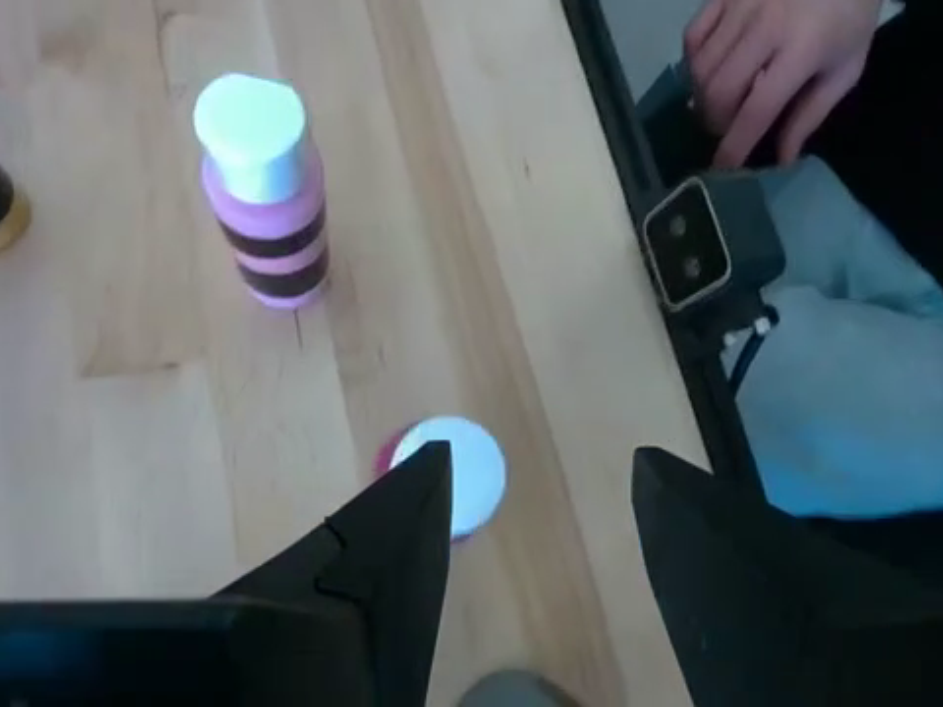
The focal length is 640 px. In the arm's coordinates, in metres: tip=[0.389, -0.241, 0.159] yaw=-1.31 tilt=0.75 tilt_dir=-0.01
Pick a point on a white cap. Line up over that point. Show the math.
White cap: pixel (478, 472)
Spot straight below the gripper: (490, 502)
Offset right in the image ≈ -0.002 m
Offset up in the image ≈ 0.007 m
Image right, in the arm's axes = (cos(yaw), sin(yaw)) = (cos(-1.31), sin(-1.31)) = (0.258, -0.966)
Image up, in the arm's axes = (-sin(yaw), cos(yaw)) = (0.966, 0.258)
Move = offset right · image right + offset up · image up = -0.002 · (0.258, -0.966) + 0.007 · (0.966, 0.258) = (0.006, 0.004) m
Target = tip + move = (0.389, -0.241) + (0.006, 0.004) = (0.395, -0.237) m
Length of the move = √(0.006² + 0.004²) = 0.007 m
Lined up to begin with (within 0.02 m)? 0.007 < 0.02, so yes
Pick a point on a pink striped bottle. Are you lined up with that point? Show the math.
Pink striped bottle: pixel (260, 191)
Spot straight below the gripper: (490, 502)
Offset right in the image ≈ -0.060 m
Offset up in the image ≈ 0.080 m
Image right, in the arm's axes = (cos(yaw), sin(yaw)) = (cos(-1.31), sin(-1.31)) = (0.258, -0.966)
Image up, in the arm's axes = (-sin(yaw), cos(yaw)) = (0.966, 0.258)
Move = offset right · image right + offset up · image up = -0.060 · (0.258, -0.966) + 0.080 · (0.966, 0.258) = (0.062, 0.079) m
Target = tip + move = (0.389, -0.241) + (0.062, 0.079) = (0.451, -0.162) m
Length of the move = √(0.062² + 0.079²) = 0.100 m
Lined up (within 0.02 m)? 0.100 ≥ 0.02, so no
